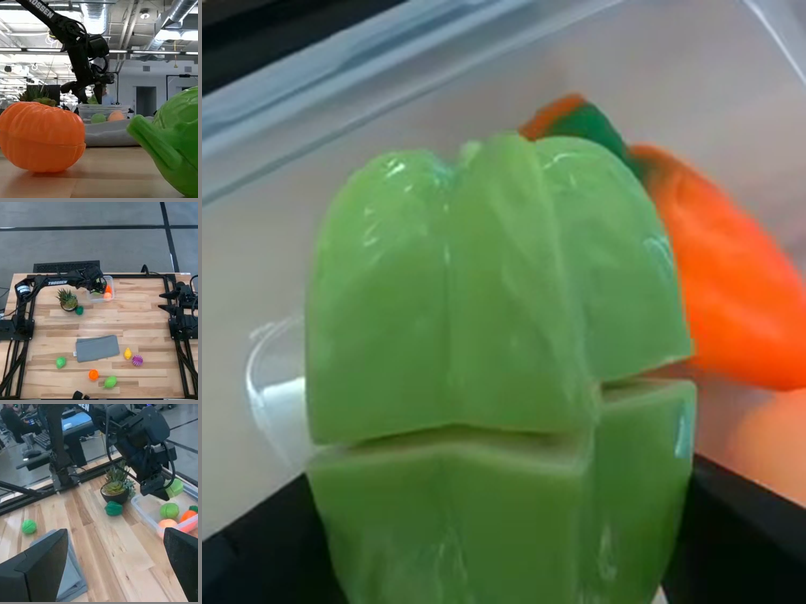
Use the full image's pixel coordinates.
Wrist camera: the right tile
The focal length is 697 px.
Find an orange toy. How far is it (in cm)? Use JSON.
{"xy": [723, 283], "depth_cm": 14.9}
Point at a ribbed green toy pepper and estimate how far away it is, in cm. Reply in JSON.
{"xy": [488, 420], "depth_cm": 7.6}
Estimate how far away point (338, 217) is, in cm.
7.7
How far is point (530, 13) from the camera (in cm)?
19.6
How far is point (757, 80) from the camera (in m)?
0.20
